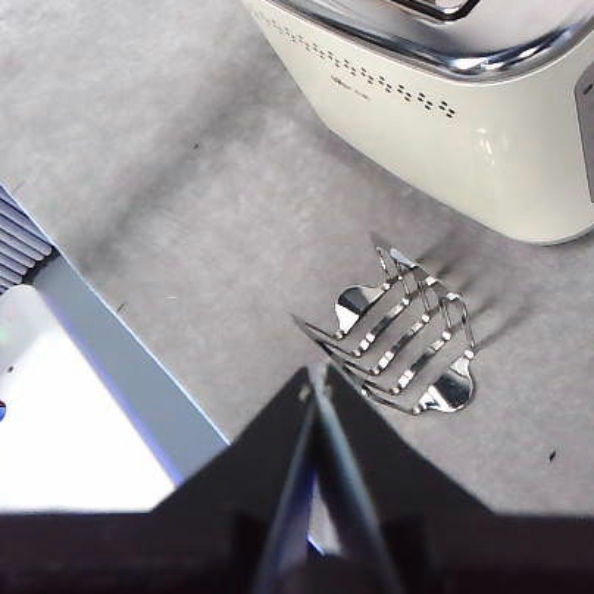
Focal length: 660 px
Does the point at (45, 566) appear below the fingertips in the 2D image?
yes
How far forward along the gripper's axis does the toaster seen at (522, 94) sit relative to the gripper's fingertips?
approx. 18.5 centimeters
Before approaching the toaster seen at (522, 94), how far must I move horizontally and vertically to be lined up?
8.7 centimeters to the right, then 3.3 centimeters up
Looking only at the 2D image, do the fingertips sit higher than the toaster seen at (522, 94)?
no
